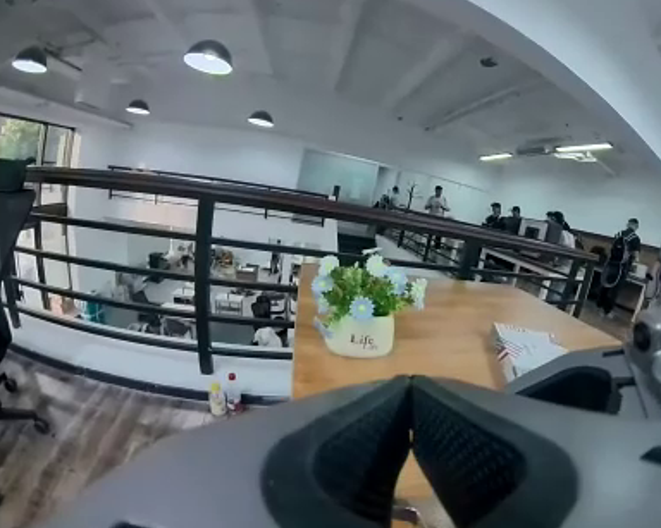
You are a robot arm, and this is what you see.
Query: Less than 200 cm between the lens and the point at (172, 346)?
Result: Yep.
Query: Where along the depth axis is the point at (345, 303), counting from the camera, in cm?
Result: About 39.4 cm.
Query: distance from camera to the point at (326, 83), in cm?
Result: About 471.0 cm.
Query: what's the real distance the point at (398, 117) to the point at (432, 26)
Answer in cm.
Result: About 295.6 cm.
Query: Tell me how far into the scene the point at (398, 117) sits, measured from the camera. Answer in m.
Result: About 5.325 m.
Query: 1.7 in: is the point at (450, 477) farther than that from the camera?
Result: Yep.
